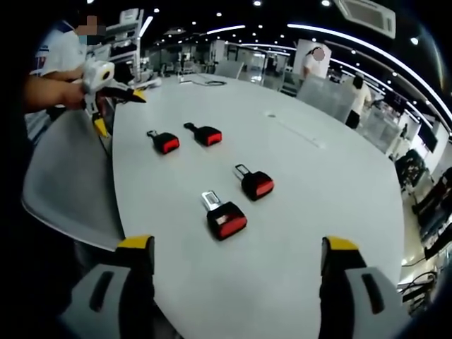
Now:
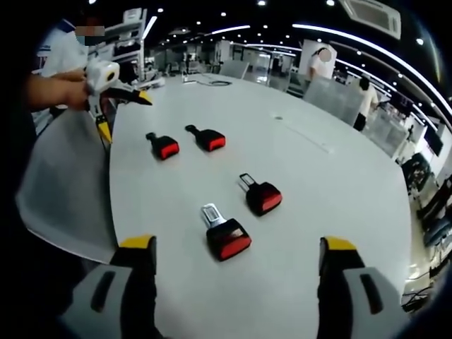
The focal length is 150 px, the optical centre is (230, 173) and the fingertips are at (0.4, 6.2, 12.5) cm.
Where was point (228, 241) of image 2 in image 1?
[226, 220]
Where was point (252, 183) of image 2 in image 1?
[247, 172]
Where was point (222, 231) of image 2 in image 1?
[221, 212]
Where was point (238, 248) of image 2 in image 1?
[236, 227]
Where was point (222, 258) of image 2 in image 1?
[221, 236]
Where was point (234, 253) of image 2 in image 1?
[233, 232]
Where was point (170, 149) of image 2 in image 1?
[171, 144]
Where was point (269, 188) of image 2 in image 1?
[262, 176]
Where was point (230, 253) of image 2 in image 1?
[229, 232]
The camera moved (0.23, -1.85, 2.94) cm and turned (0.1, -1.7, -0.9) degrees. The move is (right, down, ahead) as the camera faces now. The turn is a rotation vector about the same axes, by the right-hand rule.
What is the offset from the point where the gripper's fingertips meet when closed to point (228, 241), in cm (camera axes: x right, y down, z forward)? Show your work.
Same point in image 1: (226, 220)
Lens distortion: too large to triangulate
Depth by eye ≈ 17.9 cm
Right of the camera ≈ -0.4 cm
Down from the camera ≈ 8.8 cm
From the fingertips = (right, down, depth) - fingertips = (-0.4, 8.8, 17.9) - (0.4, 6.2, 12.5) = (-0.8, 2.6, 5.4) cm
If I closed now, would that point be between the fingertips? no
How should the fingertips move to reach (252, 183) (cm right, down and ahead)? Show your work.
Same point in image 1: (247, 172)
Lens distortion: small
Without the rotation = (247, 172) rotated by (-0.1, 1.7, 0.9) degrees = (252, 173)
Parallax in y = 173 - 183 = -10 px
Pixels from centre = 173 - 173 = 0 px
Depth = (focal length · move down - pixels from centre · move ahead) / parallax = (150 · (-1.85) - 0 · 2.94) / (-10) = (-277.5 - 0) / (-10) = -277.5 / (-10) = 27.8 cm
Right of the camera = (x - centre x) · depth / focal length = (252 - 230) · 27.8 / 150 = 4.1 cm
Down from the camera = (y - centre y) · depth / focal length = (183 - 173) · 27.8 / 150 = 1.9 cm
From the fingertips = (right, down, depth) - fingertips = (4.1, 1.9, 27.8) - (0.4, 6.2, 12.5) = (3.7, -4.3, 15.3) cm
If I closed now, would that point be between the fingertips? no
